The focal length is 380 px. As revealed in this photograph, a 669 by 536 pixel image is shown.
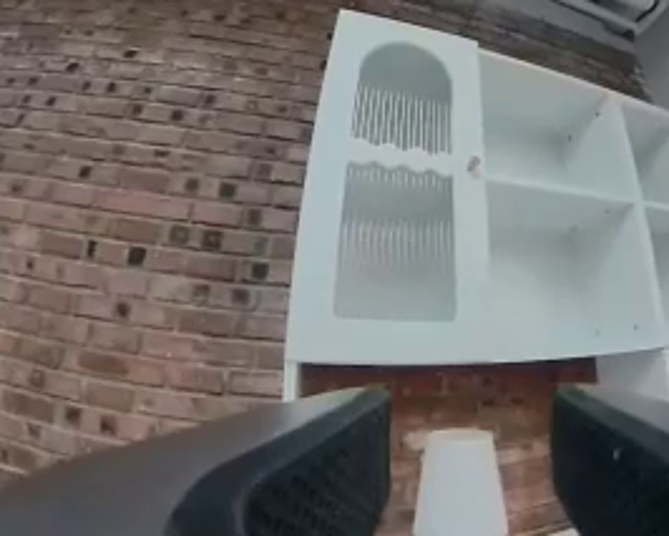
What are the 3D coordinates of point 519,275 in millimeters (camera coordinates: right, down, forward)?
(444, 30, 861)

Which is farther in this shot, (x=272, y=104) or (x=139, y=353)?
(x=272, y=104)

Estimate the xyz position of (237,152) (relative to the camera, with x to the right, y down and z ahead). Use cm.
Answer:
(-24.8, -27.7, 95.2)

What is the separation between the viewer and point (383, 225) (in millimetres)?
588

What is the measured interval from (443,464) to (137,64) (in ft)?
3.951

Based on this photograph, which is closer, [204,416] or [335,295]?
[335,295]

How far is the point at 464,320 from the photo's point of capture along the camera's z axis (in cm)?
55.6

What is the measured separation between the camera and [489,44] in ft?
3.640

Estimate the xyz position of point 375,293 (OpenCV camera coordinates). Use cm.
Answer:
(5.9, 3.7, 56.4)

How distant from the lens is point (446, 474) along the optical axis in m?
0.581

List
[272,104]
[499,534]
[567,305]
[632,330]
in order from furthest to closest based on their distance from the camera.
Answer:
[272,104]
[567,305]
[632,330]
[499,534]

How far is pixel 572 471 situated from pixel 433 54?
2.531ft

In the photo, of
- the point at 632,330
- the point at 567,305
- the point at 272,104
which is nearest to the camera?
the point at 632,330

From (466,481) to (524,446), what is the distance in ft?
1.221

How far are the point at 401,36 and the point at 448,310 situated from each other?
54.5 centimetres

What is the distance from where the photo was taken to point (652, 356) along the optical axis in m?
0.612

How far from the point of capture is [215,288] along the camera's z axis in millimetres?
882

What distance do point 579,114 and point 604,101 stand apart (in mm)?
82

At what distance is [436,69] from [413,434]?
785mm

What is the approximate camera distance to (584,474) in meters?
0.074

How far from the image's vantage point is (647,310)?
61.4cm

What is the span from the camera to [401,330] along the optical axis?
552 millimetres

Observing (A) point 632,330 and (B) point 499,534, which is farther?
(A) point 632,330
